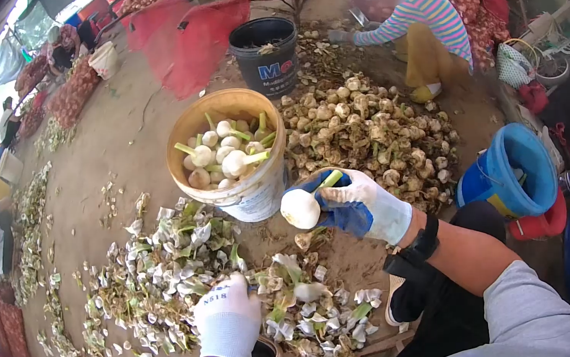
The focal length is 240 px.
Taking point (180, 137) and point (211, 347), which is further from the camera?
point (180, 137)

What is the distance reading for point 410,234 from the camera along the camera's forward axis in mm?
293

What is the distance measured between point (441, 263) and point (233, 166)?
46.9 cm

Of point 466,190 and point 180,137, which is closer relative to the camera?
point 180,137

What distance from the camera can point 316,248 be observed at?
2.586 feet

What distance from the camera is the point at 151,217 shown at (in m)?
0.959

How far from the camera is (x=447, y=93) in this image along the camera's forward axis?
1.021 metres

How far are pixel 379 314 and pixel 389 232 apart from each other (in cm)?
57.1

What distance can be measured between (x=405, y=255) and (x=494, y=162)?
1.862ft

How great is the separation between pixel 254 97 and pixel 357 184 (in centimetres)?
46.2

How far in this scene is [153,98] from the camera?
1286mm

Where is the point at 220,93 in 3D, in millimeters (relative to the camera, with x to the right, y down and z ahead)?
(-193, -253, 657)

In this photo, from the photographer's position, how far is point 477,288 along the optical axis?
241 millimetres

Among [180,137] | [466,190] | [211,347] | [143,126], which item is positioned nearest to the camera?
[211,347]

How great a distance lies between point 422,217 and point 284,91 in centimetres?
95.5

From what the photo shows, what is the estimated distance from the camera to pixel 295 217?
298 mm

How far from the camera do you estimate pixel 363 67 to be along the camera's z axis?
117.8cm

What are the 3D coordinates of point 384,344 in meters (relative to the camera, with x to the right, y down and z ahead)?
(0.331, 0.563, 0.610)

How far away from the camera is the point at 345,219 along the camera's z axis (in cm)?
34.8

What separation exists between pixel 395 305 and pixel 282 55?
3.229ft

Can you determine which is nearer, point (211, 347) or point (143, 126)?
point (211, 347)

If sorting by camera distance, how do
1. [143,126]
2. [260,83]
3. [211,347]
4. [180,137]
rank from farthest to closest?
[143,126]
[260,83]
[180,137]
[211,347]

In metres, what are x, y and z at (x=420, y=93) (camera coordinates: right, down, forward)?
(0.689, -0.457, 1.029)
